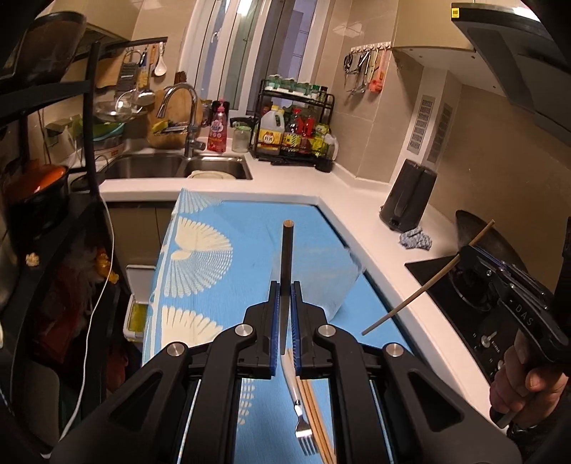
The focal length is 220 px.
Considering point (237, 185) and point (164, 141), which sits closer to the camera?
point (237, 185)

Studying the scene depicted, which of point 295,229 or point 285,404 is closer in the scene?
point 285,404

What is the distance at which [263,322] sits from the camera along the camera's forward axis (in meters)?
0.08

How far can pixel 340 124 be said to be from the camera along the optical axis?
1023 millimetres

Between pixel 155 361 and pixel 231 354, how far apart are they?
26 mm

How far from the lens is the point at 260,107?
0.99 m

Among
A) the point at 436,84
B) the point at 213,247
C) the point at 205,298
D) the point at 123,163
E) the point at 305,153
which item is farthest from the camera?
the point at 305,153

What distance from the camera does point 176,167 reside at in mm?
977

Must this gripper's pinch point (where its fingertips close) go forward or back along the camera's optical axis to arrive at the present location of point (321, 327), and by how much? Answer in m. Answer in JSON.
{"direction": "back", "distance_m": 0.056}

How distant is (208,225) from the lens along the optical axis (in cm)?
58.2

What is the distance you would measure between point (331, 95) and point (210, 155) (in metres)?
0.73

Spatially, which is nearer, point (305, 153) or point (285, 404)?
point (285, 404)

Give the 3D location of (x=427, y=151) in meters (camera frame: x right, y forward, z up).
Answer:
(0.636, 0.789, 0.362)

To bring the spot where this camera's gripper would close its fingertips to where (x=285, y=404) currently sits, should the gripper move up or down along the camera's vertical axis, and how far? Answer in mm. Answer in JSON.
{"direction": "down", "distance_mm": 229}

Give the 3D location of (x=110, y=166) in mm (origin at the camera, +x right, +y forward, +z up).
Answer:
(-791, 723, 296)

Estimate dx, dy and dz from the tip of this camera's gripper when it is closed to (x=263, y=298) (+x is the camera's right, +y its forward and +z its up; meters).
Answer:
(-0.046, 0.303, -0.101)

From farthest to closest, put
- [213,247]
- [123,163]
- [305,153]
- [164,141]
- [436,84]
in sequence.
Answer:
[305,153]
[164,141]
[123,163]
[436,84]
[213,247]

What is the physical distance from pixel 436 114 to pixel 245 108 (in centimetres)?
102.4

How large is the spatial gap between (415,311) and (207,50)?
1.48 meters

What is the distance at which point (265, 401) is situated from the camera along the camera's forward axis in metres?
0.26

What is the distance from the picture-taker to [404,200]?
24.79 inches

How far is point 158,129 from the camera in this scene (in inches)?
30.25

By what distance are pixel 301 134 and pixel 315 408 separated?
113.9cm

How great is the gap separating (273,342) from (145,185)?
0.75 metres

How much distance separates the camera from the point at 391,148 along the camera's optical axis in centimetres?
89.4

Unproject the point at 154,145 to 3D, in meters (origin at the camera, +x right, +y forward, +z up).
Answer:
(-0.699, 0.950, 0.463)

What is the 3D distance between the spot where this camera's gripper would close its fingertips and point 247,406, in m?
0.26
